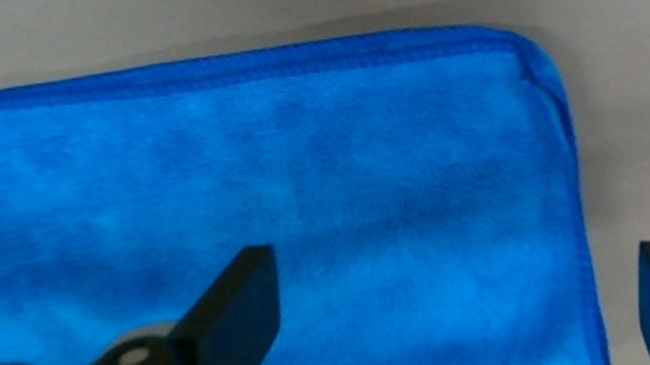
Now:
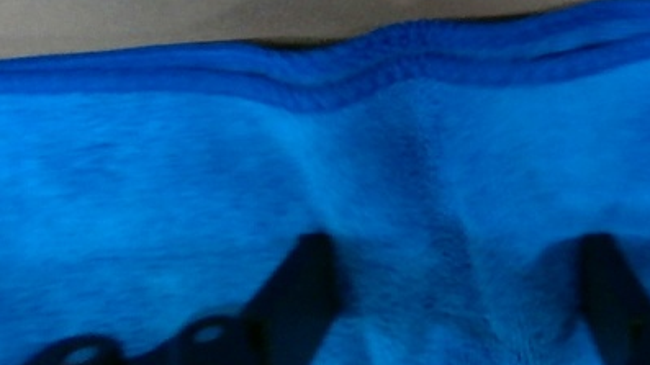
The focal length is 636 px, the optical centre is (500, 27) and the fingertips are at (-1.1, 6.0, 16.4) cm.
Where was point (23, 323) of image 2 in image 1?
[14, 252]
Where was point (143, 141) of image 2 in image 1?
[84, 132]
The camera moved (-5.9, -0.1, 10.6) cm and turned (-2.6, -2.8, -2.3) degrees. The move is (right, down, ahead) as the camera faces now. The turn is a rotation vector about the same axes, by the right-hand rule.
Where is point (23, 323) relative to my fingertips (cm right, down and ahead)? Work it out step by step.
Same point in image 1: (14, 252)
Lens distortion: small
Without the rotation = (14, 252) rotated by (2.6, 2.8, 2.3) degrees = (60, 195)
Disparity in y = 195 - 323 = -128 px
Pixels from centre = 195 - 27 = 168 px
Depth = (focal length * move down - pixels from centre * move ahead) / disparity = (636 * (-0.1) - 168 * 10.6) / (-128) = (-63.6 - 1780.8) / (-128) = -1844.4 / (-128) = 14.4 cm
Right of the camera = (x - centre x) * depth / focal length = (23 - 500) * 14.4 / 636 = -10.8 cm
Down from the camera = (y - centre y) * depth / focal length = (323 - 27) * 14.4 / 636 = 6.7 cm
From the fingertips = (right, down, depth) - fingertips = (-10.8, 6.7, 14.4) - (-1.1, 6.0, 16.4) = (-9.7, 0.7, -2.0) cm
Is that point where the fingertips would close? no
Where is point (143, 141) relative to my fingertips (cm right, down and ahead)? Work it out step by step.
Same point in image 1: (84, 132)
Lens distortion: too large to triangulate
Estimated depth ~ 14.6 cm
Right of the camera = (x - centre x) * depth / focal length = (143 - 500) * 14.6 / 636 = -8.2 cm
Down from the camera = (y - centre y) * depth / focal length = (141 - 27) * 14.6 / 636 = 2.6 cm
From the fingertips = (right, down, depth) - fingertips = (-8.2, 2.6, 14.6) - (-1.1, 6.0, 16.4) = (-7.1, -3.4, -1.8) cm
Is that point where the fingertips would close? no
